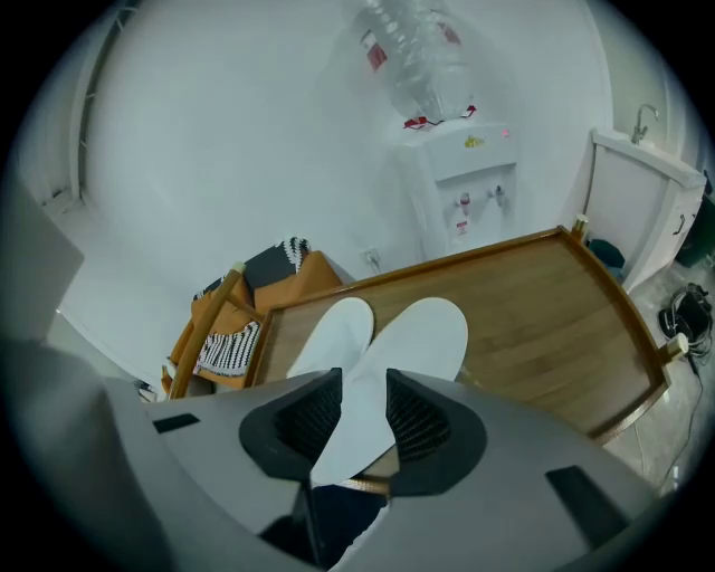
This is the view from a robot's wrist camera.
- Tell me by how much the surface at (378, 265) is farther from the camera than the surface at (506, 292).
- about 75.4 cm
- Which is the more faraway one, the surface at (342, 196) or the surface at (296, 391)?
- the surface at (342, 196)
- Which is closer to where the photo was taken from, the surface at (295, 247) or the surface at (331, 175)?
- the surface at (331, 175)
- What's the camera's distance to the surface at (384, 237)?
- about 81.3 cm
- Distance from the surface at (295, 247) to the surface at (506, 292)?
- about 87.7 cm
- Can you measure the surface at (342, 196) to the surface at (331, 175)?
- about 9.8 cm
